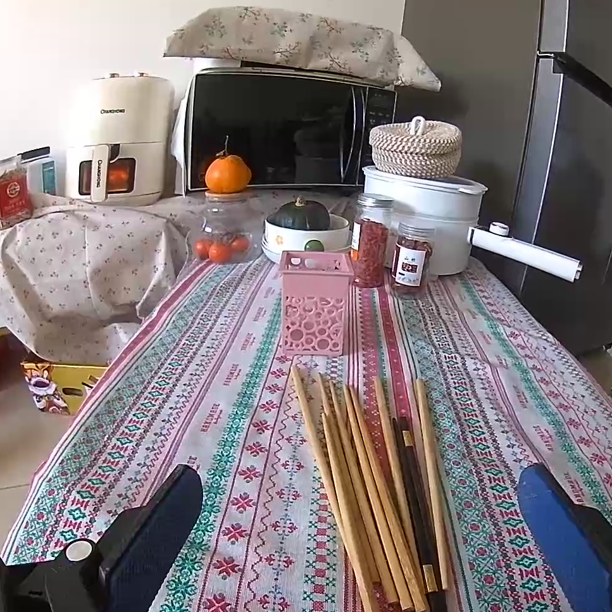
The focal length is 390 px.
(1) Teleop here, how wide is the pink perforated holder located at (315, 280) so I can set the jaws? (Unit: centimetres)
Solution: 7.0 centimetres.
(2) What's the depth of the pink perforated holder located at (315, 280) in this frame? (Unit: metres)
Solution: 0.393 metres.
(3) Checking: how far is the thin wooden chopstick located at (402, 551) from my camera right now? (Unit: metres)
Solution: 0.222 metres.
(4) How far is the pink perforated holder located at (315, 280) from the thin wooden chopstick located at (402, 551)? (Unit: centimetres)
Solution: 27.5 centimetres.
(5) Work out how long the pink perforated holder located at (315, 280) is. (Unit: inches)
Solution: 4.8 inches.
